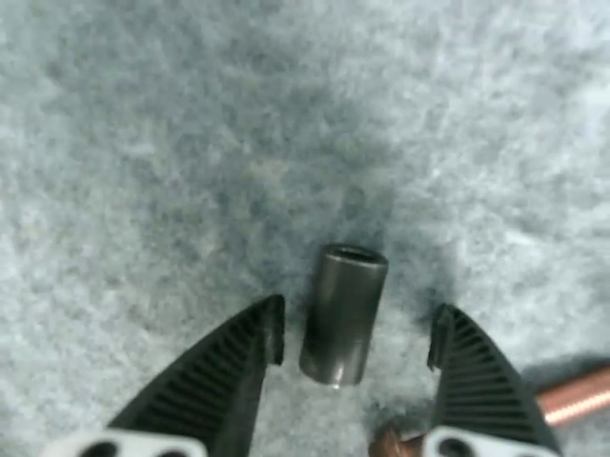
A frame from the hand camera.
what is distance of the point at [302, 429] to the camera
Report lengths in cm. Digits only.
13.2
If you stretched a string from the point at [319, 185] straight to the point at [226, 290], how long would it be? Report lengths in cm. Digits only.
4.1
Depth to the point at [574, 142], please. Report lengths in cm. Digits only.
10.7
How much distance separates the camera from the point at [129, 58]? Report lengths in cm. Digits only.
11.4
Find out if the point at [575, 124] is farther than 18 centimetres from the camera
No
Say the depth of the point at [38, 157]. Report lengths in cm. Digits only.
12.2
